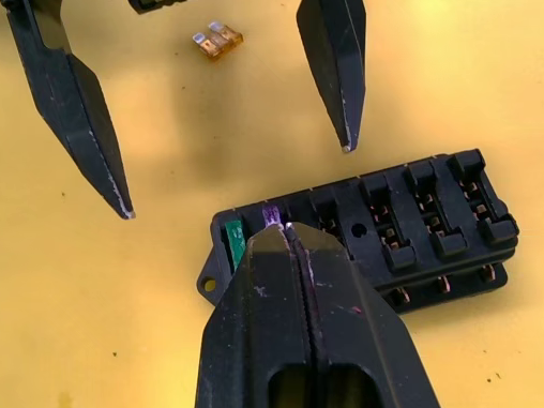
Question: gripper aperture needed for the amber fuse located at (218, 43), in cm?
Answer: 1.7

